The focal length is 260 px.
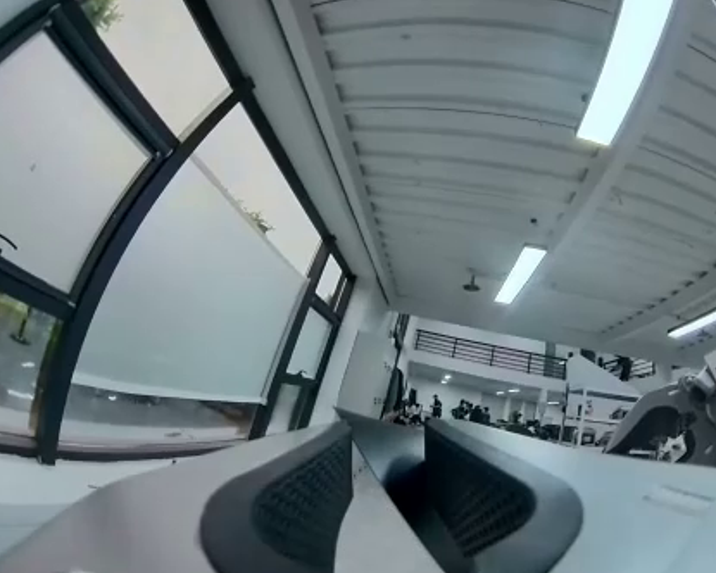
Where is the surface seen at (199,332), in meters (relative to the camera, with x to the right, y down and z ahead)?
(-0.983, 0.273, 1.483)

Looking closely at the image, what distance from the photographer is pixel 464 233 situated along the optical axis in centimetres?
248.9

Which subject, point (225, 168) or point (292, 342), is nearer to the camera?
point (225, 168)

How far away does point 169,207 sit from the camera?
117.1 cm

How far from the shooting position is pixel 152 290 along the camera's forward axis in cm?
116.3

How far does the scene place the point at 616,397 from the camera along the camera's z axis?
254.0 cm

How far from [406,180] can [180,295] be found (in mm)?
1874

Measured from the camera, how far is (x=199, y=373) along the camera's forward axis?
4.946 feet

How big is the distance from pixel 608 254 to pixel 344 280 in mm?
3075

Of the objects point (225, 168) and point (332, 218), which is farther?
point (332, 218)

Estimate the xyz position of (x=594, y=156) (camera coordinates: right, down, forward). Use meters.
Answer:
(1.537, -0.894, 1.227)

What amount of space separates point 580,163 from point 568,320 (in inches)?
114.96

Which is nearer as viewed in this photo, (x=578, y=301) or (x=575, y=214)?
(x=575, y=214)

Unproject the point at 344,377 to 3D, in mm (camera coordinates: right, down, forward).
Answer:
(-174, 1073, 2981)

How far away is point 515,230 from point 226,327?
2.548 meters

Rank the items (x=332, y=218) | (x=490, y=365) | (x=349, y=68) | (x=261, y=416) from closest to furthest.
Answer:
(x=349, y=68), (x=261, y=416), (x=332, y=218), (x=490, y=365)

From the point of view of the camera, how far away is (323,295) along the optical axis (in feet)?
10.091

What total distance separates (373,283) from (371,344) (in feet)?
2.826

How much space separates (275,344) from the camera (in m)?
2.249

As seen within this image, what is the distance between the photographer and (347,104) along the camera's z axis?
163.1cm

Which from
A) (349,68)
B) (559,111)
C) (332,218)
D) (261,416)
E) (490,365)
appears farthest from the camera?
(490,365)

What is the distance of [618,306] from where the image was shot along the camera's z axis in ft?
8.110

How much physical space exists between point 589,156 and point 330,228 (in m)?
2.327
